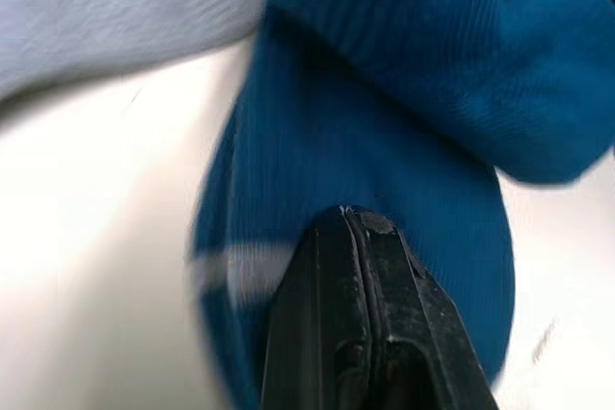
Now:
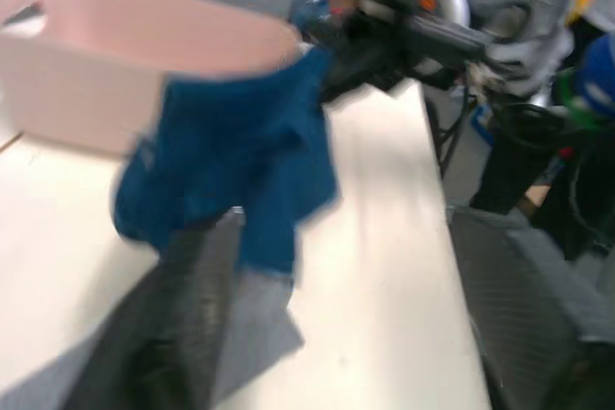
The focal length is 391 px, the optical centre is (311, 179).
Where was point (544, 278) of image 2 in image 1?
on the gripper
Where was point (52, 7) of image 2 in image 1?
out of view
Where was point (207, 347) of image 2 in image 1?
on the gripper
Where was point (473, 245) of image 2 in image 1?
on the gripper
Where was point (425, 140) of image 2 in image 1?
out of view
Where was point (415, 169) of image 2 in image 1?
out of view
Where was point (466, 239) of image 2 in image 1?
on the gripper
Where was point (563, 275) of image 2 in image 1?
on the gripper
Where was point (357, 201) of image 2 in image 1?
out of view
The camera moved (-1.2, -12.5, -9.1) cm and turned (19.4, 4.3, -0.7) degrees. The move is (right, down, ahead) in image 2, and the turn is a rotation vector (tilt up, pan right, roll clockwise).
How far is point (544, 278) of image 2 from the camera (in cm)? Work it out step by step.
In image 1: it moves with the camera, so can't triangulate
Estimated depth ≈ 6.3 cm
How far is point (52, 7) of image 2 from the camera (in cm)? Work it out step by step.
In image 1: out of view, so can't triangulate
Estimated depth ≈ 36.6 cm
